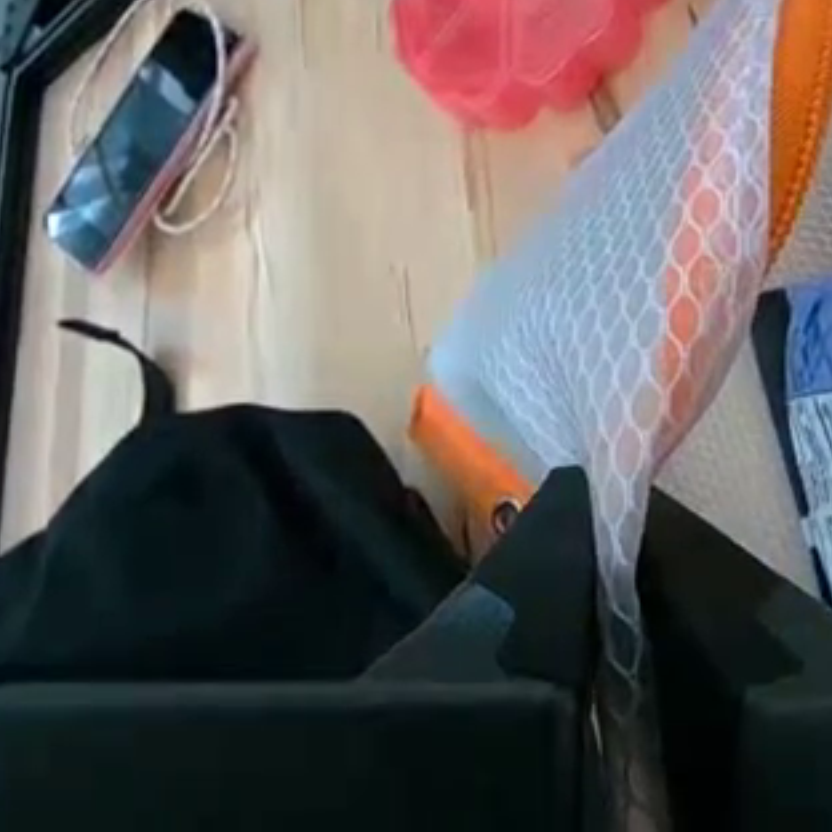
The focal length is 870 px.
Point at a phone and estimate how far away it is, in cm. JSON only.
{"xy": [129, 166], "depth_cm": 46.6}
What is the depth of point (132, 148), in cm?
47.1
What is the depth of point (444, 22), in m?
0.335
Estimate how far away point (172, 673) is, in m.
0.275
